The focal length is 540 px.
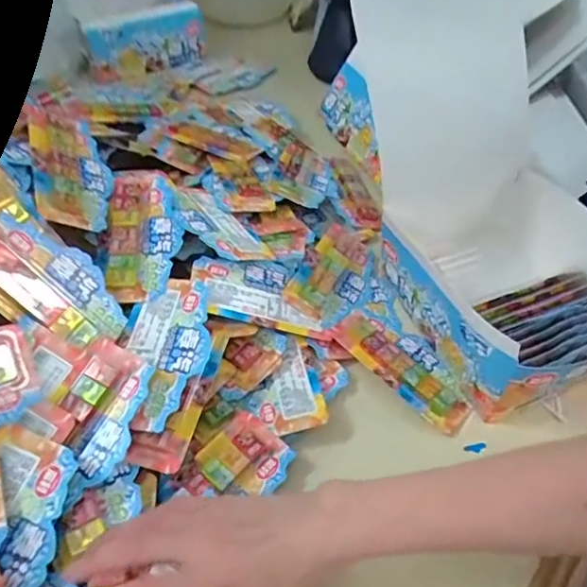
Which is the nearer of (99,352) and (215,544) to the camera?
(215,544)

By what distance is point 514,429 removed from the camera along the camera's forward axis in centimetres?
48.5

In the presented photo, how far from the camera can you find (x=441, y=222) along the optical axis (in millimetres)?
589

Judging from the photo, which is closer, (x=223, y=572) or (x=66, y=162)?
(x=223, y=572)

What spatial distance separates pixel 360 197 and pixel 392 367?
275 mm

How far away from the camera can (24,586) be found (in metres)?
0.347

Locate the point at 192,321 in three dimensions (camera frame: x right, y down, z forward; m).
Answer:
(-0.090, 0.025, 0.474)

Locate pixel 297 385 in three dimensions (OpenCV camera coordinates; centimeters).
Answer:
(0.3, 8.4, 49.1)

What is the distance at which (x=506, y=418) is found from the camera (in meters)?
0.488

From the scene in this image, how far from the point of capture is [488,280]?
0.609 m

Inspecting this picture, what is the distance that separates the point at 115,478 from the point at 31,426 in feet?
0.240

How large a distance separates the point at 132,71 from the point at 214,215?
521 mm

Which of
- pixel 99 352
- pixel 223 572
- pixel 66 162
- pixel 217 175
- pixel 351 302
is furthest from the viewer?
pixel 217 175

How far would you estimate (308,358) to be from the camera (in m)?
0.507

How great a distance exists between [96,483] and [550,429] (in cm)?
38.8

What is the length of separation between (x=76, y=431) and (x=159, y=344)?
0.096 metres

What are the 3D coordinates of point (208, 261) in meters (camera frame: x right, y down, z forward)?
(-0.083, -0.031, 0.524)

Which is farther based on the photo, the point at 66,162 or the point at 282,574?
the point at 66,162

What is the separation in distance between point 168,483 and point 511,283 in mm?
422

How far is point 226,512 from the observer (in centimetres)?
34.6

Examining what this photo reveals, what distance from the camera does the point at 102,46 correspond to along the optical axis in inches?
34.87

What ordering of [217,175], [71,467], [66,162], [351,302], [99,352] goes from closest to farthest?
[71,467], [99,352], [66,162], [351,302], [217,175]

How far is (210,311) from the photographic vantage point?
0.496 metres
